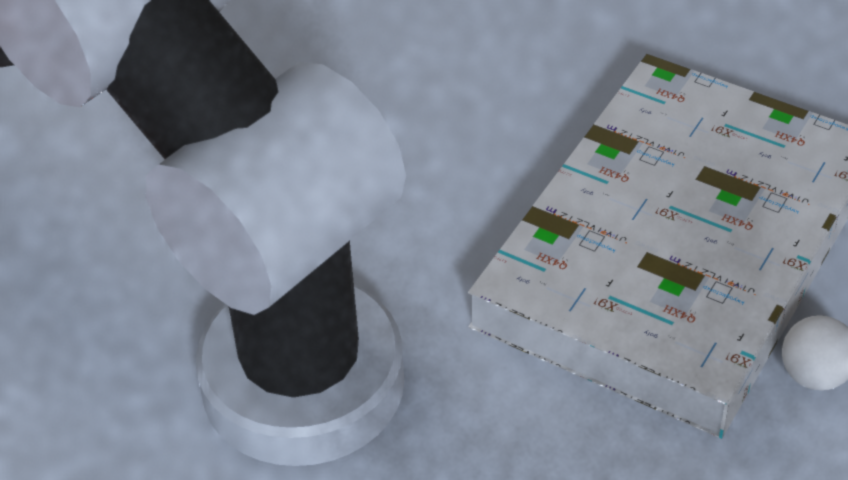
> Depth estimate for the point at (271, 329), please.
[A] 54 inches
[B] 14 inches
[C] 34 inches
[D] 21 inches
[C]
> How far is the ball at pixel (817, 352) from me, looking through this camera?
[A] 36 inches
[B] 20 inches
[A]
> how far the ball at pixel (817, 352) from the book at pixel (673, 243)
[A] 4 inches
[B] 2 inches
[A]
